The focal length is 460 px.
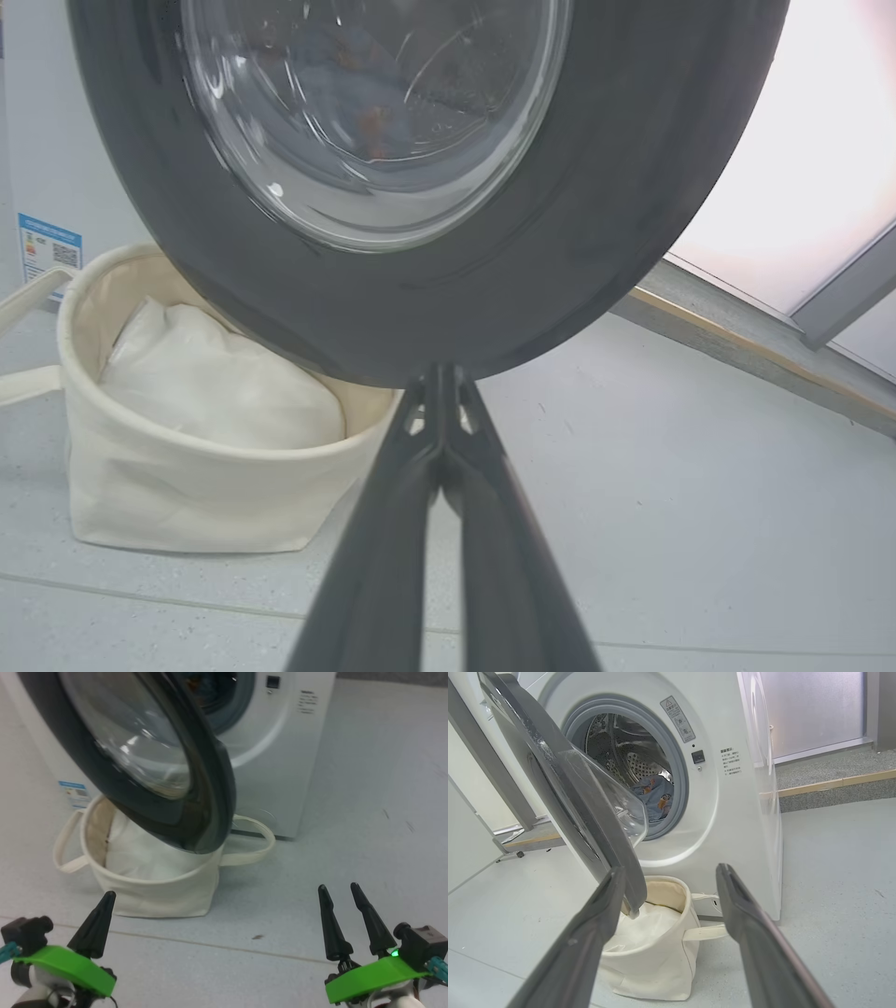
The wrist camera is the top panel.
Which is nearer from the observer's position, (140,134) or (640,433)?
(140,134)

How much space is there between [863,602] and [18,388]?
1475mm

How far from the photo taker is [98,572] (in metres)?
0.428

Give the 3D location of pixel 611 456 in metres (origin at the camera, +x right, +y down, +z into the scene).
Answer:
(0.323, 0.238, 0.911)

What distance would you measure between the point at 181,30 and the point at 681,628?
0.967 meters

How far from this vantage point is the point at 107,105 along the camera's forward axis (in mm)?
370

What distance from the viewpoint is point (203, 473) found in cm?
36.7

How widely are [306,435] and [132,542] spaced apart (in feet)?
0.613

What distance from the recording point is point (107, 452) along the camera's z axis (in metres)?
0.346

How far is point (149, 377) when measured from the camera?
49.0 cm

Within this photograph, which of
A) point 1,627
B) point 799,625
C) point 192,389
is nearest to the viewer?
point 1,627

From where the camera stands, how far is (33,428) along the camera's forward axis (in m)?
0.485

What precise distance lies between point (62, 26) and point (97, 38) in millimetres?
58

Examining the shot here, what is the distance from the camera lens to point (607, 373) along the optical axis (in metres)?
1.120

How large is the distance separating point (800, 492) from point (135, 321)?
1474 mm

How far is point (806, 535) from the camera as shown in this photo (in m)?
1.032

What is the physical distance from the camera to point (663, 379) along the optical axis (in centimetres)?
124.2

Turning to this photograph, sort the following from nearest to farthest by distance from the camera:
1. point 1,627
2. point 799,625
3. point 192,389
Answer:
1. point 1,627
2. point 192,389
3. point 799,625

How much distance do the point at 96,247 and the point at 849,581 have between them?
152.0 cm

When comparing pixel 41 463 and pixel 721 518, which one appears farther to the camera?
pixel 721 518

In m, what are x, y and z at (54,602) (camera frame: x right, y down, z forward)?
(-0.350, 0.237, 0.397)

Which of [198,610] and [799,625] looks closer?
[198,610]

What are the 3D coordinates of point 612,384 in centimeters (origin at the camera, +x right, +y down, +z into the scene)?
(39.2, 11.8, 109.6)
